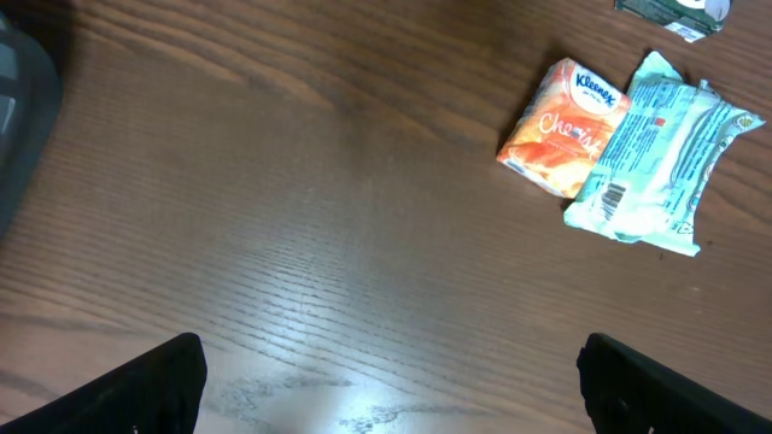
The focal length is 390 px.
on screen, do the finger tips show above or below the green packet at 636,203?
below
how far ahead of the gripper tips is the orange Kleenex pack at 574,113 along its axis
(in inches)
6.8
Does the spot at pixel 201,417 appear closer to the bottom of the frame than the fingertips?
yes
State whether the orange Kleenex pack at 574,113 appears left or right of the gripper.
right
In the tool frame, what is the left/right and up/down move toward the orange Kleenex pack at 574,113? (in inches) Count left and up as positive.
-4.5, 1.0
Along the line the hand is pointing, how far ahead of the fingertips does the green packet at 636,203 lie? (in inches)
6.2
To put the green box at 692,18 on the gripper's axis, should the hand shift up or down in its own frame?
up
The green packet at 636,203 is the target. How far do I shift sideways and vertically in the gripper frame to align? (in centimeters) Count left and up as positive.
-15.9, -2.8
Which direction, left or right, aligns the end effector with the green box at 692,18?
right
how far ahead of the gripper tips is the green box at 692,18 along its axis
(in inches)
8.2
